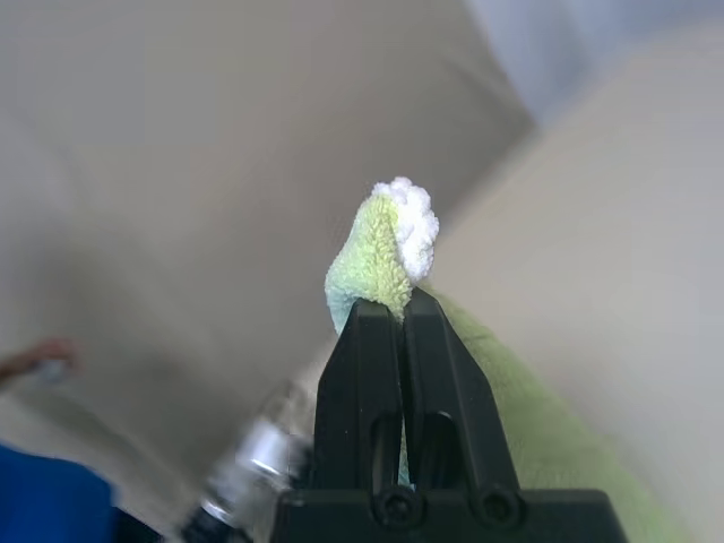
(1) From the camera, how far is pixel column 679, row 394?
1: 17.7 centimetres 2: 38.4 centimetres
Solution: 2: 38.4 centimetres
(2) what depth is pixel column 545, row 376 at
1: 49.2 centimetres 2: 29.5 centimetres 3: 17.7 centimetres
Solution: 1: 49.2 centimetres
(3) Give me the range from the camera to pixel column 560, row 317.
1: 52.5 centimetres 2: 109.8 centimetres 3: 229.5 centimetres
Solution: 1: 52.5 centimetres
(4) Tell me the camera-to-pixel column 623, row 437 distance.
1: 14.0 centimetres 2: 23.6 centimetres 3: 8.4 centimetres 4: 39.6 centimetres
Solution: 4: 39.6 centimetres
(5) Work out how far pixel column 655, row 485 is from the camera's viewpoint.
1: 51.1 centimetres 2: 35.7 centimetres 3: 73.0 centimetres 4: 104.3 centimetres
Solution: 2: 35.7 centimetres
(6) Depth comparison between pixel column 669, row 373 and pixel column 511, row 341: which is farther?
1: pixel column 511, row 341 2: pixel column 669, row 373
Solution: 1: pixel column 511, row 341
